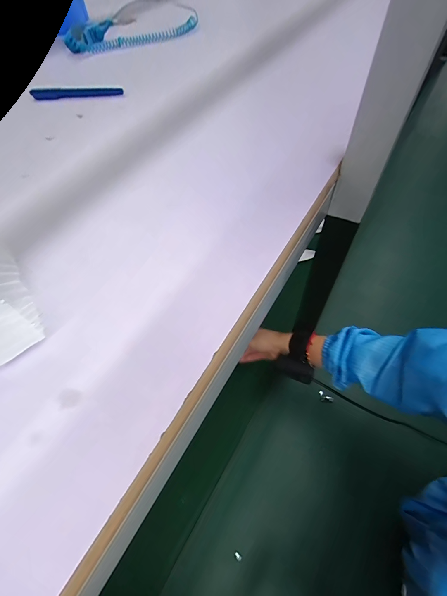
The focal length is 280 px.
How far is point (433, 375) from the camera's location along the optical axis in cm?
29.2

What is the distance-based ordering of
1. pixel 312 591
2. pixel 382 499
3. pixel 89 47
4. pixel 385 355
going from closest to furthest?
pixel 385 355 < pixel 312 591 < pixel 382 499 < pixel 89 47

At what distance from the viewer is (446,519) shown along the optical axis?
35.3cm

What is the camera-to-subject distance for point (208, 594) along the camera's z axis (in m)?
0.434

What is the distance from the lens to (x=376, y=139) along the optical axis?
26.5cm

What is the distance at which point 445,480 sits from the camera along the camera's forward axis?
446 mm

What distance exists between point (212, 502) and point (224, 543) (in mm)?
72

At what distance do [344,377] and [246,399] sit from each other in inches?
11.16

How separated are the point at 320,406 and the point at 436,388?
358 mm

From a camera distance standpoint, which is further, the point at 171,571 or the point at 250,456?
the point at 250,456

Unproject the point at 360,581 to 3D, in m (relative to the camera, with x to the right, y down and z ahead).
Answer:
(0.251, 0.517, 0.435)

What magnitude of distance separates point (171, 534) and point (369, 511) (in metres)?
0.397

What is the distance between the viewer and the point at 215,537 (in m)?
0.492

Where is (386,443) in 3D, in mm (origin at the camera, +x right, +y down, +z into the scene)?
(354, 316, 545)

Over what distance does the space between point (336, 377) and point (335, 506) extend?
31.5cm

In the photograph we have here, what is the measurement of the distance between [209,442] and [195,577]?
9.18 inches

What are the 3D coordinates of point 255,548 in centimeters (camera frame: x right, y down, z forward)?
(6.5, 49.0, 48.1)

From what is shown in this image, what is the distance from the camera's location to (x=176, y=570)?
0.455 m

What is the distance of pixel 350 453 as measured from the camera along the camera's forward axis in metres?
0.562

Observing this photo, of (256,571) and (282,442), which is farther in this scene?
(282,442)

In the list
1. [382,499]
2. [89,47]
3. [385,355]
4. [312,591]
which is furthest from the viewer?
[89,47]

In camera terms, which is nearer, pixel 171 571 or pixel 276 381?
pixel 171 571

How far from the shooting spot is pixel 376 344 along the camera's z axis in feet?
1.313
